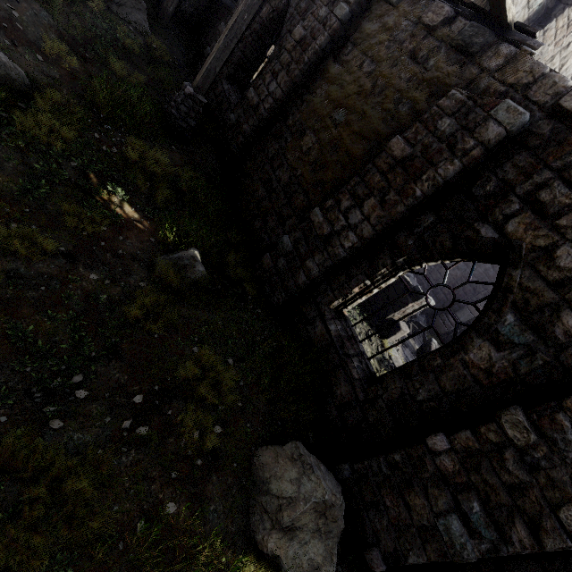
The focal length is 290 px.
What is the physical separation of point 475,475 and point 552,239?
10.8 feet

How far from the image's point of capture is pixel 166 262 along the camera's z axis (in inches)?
220

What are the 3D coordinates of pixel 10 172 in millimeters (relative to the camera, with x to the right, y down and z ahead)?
(-4304, -1779, 4465)

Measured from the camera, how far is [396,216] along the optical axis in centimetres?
512

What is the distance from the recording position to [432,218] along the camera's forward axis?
4.95 metres

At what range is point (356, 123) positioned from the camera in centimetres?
639

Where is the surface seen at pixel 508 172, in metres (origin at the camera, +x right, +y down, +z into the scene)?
(3.38, -1.72, 4.34)

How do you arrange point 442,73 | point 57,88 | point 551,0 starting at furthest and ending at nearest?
point 551,0 > point 57,88 > point 442,73

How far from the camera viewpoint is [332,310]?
19.7 ft

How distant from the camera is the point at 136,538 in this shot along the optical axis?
9.28 ft

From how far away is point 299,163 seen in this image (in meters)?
7.32

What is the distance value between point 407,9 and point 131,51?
7.82 metres

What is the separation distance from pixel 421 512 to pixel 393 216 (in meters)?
4.52

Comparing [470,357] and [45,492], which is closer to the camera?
[45,492]

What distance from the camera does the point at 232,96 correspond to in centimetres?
1016

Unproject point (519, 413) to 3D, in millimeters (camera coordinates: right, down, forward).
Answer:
(2847, 1552, 3484)

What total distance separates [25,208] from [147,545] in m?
4.84

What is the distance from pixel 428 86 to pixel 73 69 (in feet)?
26.0

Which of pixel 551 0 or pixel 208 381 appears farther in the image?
pixel 551 0

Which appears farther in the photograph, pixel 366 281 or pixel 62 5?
pixel 62 5

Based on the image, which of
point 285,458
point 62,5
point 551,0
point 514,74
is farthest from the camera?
point 551,0

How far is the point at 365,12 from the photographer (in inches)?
269

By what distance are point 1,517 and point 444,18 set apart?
9376 millimetres
